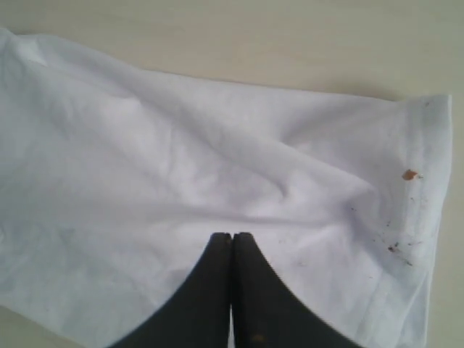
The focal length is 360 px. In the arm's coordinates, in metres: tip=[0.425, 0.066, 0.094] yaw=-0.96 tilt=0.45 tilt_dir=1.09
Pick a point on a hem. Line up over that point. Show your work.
Hem: pixel (436, 217)
Where the gripper would land: (267, 215)
Gap right in the picture ≈ 0.104 m
Gap up in the picture ≈ 0.003 m
Picture right, in the arm's axes = (cos(yaw), sin(yaw)) = (cos(-0.96), sin(-0.96)) = (0.574, -0.819)
Picture up, in the arm's axes = (-sin(yaw), cos(yaw)) = (0.819, 0.574)
Move = gap right · picture right + gap up · picture up = 0.104 · (0.574, -0.819) + 0.003 · (0.819, 0.574) = (0.062, -0.083) m
New position = tip + move = (0.425, 0.066) + (0.062, -0.083) = (0.487, -0.017) m
Distance to move = √(0.062² + (-0.083)²) = 0.104 m
Lined up already (within 0.02 m)? 0.104 ≥ 0.02, so no
